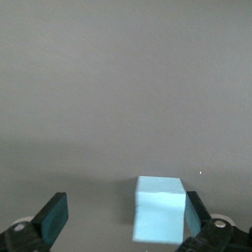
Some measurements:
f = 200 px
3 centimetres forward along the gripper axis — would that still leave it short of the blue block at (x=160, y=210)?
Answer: yes
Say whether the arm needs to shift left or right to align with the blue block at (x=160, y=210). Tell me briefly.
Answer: Relative to my fingers, the blue block at (x=160, y=210) is on my right.
